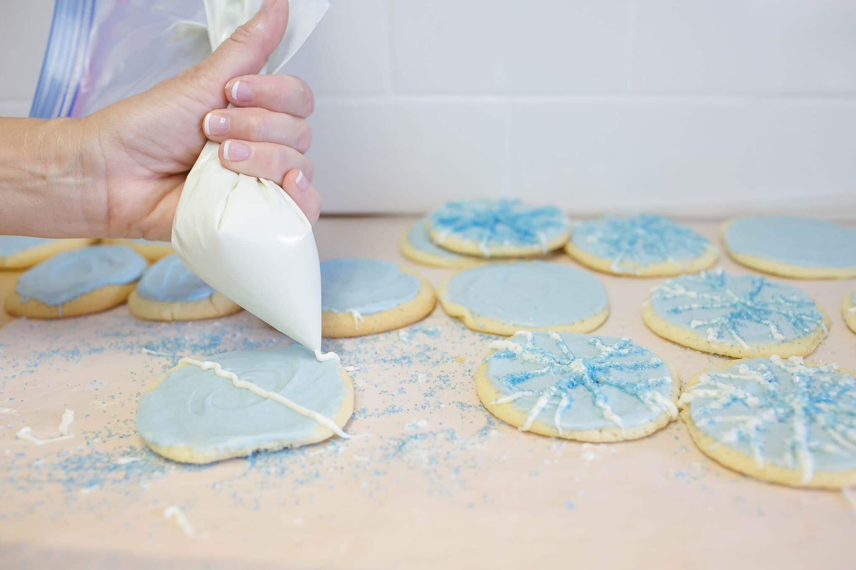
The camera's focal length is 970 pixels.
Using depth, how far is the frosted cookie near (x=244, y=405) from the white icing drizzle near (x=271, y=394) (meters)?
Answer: 0.011 m.
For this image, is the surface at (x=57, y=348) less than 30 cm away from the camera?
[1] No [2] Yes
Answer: 1
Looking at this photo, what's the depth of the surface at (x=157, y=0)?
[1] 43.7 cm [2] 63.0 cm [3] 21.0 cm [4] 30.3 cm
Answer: 1
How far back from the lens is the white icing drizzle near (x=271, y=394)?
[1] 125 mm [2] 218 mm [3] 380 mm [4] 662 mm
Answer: 3
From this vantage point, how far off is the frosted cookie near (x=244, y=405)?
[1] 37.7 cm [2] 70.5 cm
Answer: 1
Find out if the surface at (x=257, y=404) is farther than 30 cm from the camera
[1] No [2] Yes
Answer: 2
